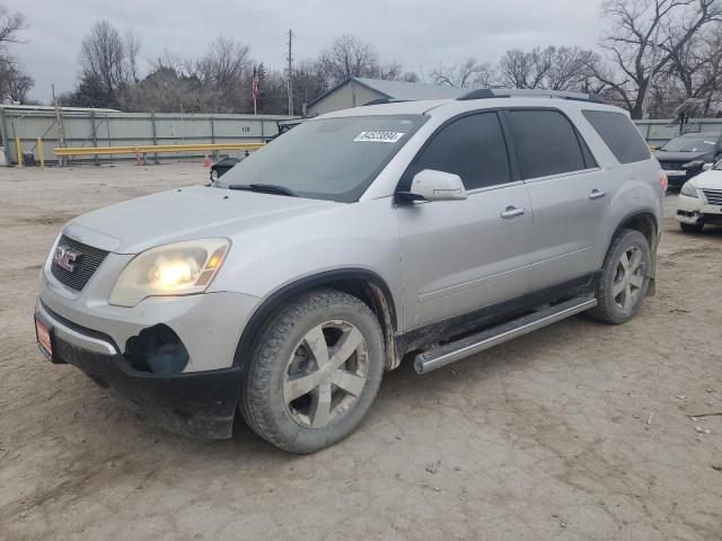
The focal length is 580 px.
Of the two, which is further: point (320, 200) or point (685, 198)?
point (685, 198)

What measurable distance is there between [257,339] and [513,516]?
135 cm

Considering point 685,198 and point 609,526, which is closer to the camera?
point 609,526

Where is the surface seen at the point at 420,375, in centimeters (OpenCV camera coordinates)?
(40, 71, 392)

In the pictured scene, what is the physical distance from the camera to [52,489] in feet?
8.63

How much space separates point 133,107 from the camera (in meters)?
60.0

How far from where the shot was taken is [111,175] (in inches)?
792

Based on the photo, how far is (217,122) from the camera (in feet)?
97.2

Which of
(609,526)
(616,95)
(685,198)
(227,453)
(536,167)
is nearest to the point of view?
(609,526)

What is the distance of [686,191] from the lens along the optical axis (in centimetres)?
962

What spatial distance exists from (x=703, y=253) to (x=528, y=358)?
5.32 m

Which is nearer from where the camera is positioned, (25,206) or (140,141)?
(25,206)

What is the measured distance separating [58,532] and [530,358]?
3.08 meters

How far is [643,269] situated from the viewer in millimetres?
4949

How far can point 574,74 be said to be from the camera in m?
61.5

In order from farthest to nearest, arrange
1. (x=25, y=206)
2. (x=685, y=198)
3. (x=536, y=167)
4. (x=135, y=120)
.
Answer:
(x=135, y=120), (x=25, y=206), (x=685, y=198), (x=536, y=167)

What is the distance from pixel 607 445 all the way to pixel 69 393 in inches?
122

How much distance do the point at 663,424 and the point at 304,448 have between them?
200 centimetres

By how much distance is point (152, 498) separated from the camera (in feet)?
8.45

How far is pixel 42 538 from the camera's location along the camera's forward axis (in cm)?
232

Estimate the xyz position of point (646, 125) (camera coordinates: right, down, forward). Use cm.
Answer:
(1629, -826, 3303)

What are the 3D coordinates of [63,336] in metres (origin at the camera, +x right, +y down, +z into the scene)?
(-1.41, 0.31, 2.76)

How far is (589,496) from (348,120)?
106 inches
